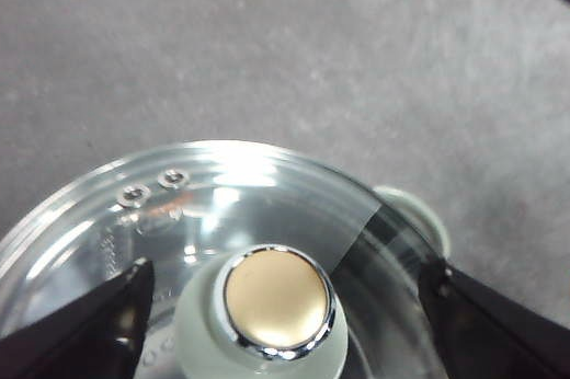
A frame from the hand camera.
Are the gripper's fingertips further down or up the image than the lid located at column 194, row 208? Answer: down
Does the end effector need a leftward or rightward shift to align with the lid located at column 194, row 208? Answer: left
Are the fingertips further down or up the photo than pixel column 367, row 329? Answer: up
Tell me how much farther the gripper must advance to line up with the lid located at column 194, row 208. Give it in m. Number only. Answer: 0.138
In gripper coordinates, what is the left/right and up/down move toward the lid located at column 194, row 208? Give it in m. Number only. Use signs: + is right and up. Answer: [-0.053, -0.044]
